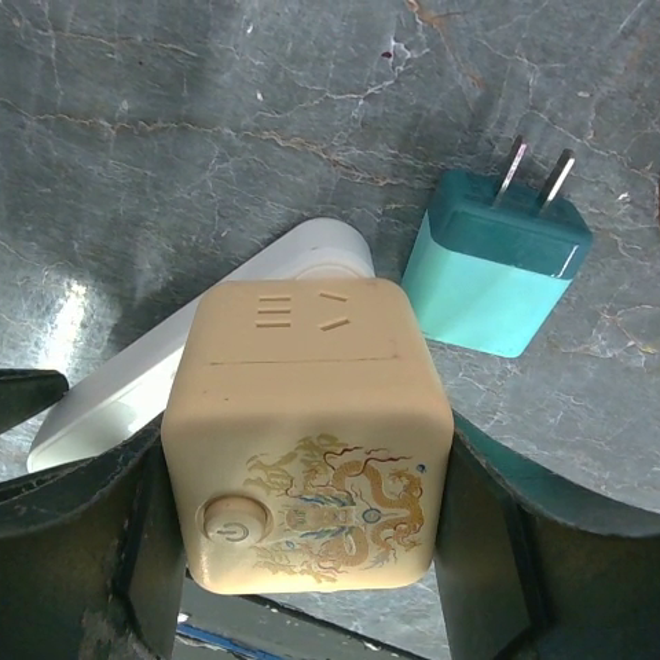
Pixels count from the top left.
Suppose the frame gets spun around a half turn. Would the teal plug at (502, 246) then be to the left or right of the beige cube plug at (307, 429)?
left
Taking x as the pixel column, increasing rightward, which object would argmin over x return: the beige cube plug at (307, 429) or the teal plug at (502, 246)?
the beige cube plug
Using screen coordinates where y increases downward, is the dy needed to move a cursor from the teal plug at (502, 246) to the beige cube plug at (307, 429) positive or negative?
positive
